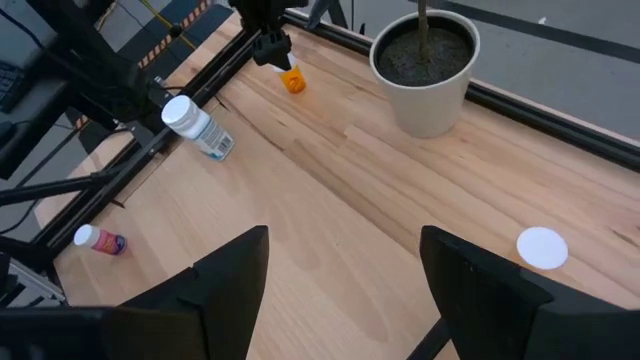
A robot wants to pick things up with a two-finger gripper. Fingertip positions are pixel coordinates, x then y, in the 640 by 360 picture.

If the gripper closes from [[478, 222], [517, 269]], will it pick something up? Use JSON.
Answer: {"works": false, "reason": "finger_hits_object"}

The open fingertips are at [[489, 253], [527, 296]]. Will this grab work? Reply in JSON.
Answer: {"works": false, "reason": "slips"}

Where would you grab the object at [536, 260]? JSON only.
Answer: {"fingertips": [[509, 234], [565, 276]]}

